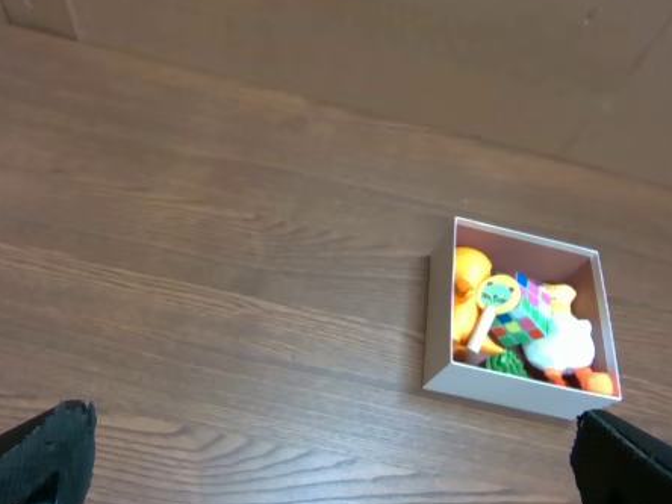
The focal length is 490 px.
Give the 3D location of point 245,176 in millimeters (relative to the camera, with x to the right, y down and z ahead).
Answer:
(-126, -106, 691)

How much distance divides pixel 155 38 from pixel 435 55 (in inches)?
16.65

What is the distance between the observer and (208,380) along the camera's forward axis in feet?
1.759

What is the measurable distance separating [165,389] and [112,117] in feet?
1.342

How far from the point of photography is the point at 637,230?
774 mm

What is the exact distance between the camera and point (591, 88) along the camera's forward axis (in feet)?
2.322

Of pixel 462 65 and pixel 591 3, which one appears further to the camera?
pixel 462 65

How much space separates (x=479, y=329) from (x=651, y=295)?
13.47 inches

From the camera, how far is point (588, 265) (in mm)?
621

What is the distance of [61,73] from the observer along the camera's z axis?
0.730 m

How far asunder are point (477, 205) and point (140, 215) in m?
0.479

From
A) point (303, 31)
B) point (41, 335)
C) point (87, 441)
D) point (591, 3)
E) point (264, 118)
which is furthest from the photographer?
point (264, 118)

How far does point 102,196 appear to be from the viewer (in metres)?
0.633

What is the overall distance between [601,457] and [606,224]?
2.580 ft

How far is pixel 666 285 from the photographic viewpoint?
72.7 cm

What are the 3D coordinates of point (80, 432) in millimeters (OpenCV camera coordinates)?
(-47, 33, 90)

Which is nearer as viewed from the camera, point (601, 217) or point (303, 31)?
point (303, 31)

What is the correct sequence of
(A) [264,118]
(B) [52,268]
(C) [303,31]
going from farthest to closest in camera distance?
(A) [264,118] > (C) [303,31] > (B) [52,268]

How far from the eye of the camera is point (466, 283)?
587mm

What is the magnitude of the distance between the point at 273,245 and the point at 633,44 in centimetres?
54.7

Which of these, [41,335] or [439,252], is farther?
[439,252]

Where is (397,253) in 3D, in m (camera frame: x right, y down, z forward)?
(0.083, 0.002, 0.669)

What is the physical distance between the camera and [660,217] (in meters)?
0.801
